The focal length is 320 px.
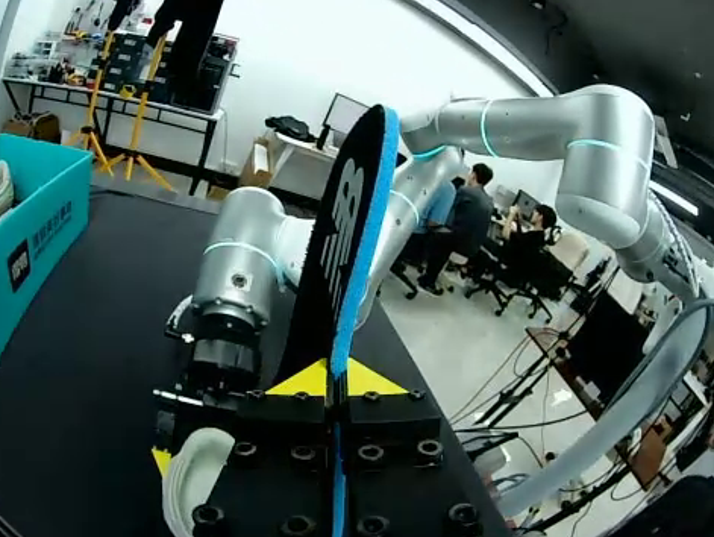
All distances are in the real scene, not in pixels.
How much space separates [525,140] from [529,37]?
11.610ft

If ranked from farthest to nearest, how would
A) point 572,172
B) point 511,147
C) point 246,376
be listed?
point 511,147, point 572,172, point 246,376

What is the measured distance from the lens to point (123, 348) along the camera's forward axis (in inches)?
13.46

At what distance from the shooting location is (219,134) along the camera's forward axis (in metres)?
2.582

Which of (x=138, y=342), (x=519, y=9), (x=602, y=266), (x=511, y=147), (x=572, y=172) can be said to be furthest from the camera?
(x=602, y=266)

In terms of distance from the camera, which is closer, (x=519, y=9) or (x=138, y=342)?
(x=138, y=342)

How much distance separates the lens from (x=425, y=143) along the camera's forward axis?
0.568 meters

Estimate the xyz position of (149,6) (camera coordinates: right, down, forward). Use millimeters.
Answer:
(-1846, -2302, 1670)

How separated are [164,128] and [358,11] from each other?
2.158 meters

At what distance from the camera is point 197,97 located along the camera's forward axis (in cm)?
202.5

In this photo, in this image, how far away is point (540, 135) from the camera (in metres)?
0.359

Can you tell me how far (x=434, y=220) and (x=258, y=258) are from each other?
83.68 inches

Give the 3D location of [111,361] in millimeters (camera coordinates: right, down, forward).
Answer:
(-314, 131, 314)

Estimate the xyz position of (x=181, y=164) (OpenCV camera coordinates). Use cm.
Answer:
(-169.1, -97.4, 263.4)

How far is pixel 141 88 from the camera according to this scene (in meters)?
1.775

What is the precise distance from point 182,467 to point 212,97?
2613 millimetres

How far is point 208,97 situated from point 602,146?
261.2 centimetres

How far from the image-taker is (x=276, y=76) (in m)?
2.449

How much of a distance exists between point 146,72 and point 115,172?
889 mm

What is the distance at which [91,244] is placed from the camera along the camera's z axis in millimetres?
451

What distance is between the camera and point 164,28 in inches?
46.18

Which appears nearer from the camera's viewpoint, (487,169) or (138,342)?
(138,342)
